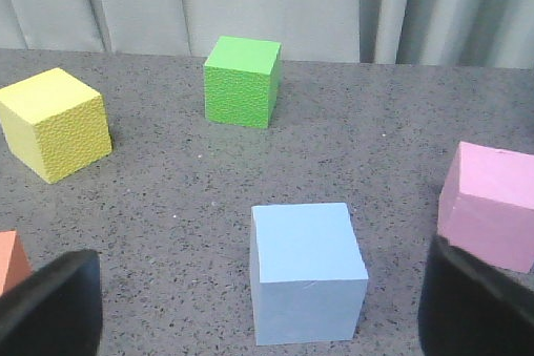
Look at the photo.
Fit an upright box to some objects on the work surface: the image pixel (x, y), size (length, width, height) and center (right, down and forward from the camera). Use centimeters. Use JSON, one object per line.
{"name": "light blue cube", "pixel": [309, 274], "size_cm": [6.1, 5.7, 6.1], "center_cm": [2.0, 6.0, 32.1]}

